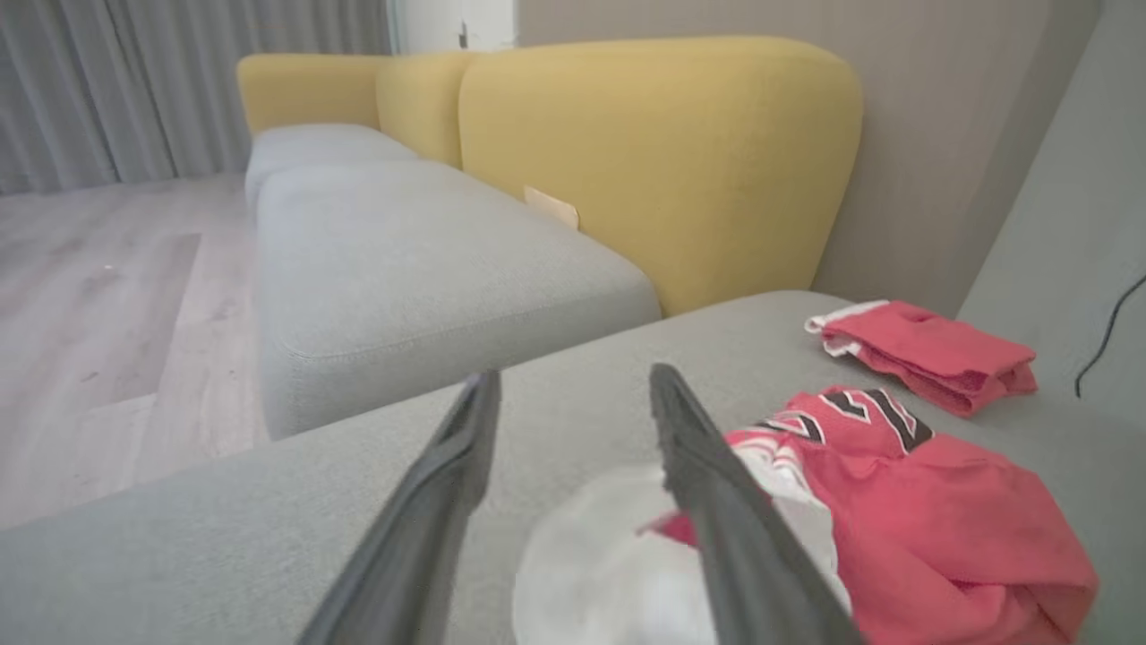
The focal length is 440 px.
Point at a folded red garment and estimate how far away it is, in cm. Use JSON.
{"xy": [932, 354], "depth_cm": 36.8}
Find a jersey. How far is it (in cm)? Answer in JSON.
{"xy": [932, 510], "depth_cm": 19.0}
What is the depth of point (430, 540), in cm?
6.9
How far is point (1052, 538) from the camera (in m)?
0.185
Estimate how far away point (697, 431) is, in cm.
8.4
